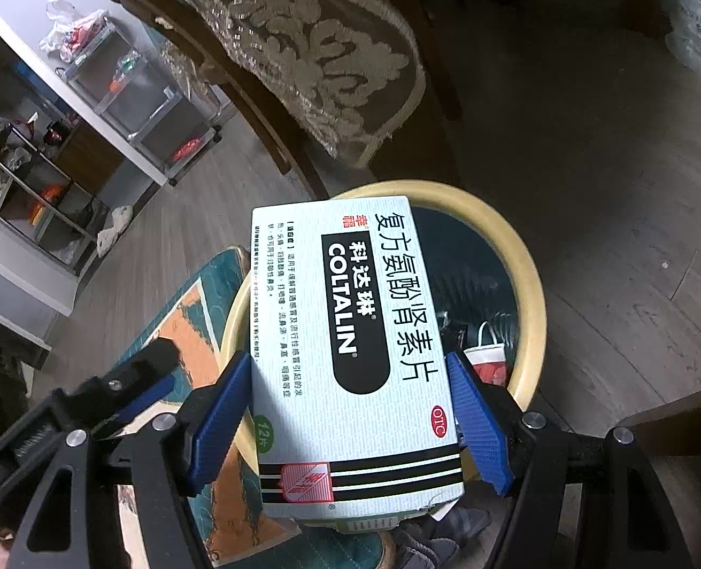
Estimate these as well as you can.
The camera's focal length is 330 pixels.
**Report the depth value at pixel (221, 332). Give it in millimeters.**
~334 millimeters

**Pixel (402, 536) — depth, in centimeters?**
~22.6 centimeters

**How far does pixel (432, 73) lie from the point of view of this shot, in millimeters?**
~589 millimeters

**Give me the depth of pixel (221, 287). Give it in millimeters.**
~377 millimeters

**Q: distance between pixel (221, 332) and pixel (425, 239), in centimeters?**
~23.2 centimeters

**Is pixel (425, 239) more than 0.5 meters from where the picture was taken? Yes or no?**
No

